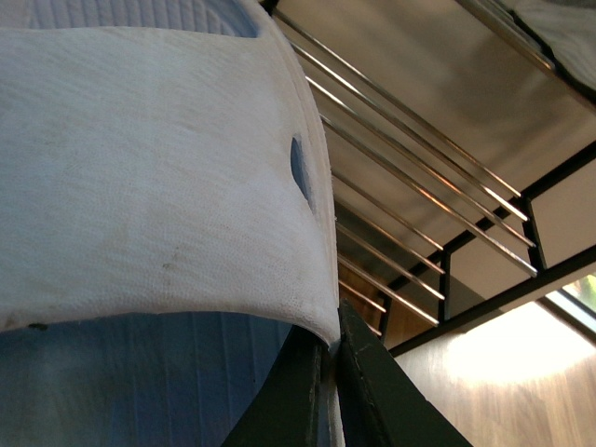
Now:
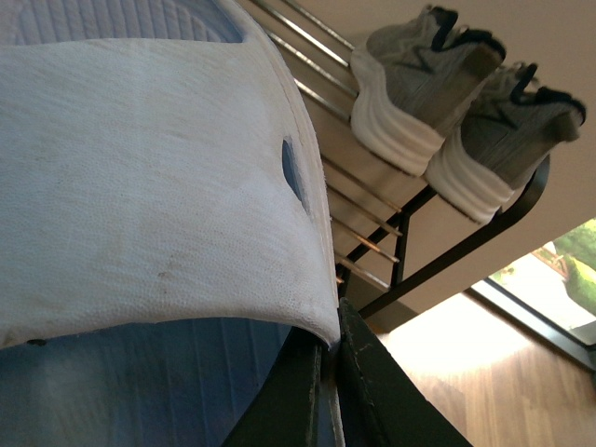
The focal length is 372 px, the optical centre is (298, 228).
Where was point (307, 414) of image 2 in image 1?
on the gripper
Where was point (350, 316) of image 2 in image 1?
on the gripper
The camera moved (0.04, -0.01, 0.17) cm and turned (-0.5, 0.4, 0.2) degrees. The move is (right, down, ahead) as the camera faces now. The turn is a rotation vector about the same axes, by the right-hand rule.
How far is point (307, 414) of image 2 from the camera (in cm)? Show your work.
Match in image 1: it moves with the camera, so can't triangulate
Estimated depth ≈ 6.1 cm
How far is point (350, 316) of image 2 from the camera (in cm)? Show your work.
Match in image 1: it moves with the camera, so can't triangulate
Estimated depth ≈ 8.3 cm
